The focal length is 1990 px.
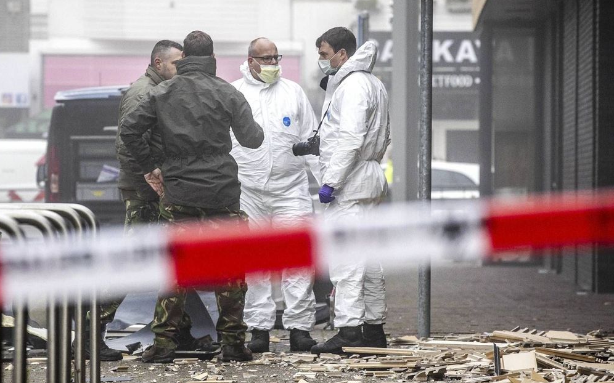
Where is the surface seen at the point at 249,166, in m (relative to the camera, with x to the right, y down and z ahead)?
(-0.38, -0.17, 13.30)

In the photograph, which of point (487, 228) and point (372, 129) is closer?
point (487, 228)

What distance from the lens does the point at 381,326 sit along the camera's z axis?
12532 millimetres

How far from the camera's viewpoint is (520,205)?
417 centimetres

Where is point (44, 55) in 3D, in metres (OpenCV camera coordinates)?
(-9.32, -4.82, 70.62)

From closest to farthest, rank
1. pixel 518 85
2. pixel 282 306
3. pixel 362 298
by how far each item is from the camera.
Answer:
pixel 362 298 < pixel 282 306 < pixel 518 85

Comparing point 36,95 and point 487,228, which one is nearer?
point 487,228

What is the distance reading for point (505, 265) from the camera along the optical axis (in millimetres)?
28438

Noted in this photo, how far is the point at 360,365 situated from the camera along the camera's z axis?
1101 cm

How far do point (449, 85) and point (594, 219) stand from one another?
2388 inches

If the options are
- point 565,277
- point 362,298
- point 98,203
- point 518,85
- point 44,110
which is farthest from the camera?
point 44,110

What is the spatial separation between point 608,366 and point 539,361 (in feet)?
1.19

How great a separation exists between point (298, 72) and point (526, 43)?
1641 inches

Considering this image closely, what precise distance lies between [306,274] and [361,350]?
1171 mm

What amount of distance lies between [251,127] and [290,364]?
1.47 metres

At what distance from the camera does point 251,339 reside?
13.0 metres

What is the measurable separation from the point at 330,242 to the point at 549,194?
21.9 m

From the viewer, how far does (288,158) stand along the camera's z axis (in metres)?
13.3

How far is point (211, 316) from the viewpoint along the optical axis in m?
13.6

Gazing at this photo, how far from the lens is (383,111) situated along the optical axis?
499 inches

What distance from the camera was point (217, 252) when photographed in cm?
420

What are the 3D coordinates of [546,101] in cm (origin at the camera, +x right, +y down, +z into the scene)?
(332, -124, 2764)

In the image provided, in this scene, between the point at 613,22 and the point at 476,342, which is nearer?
the point at 476,342
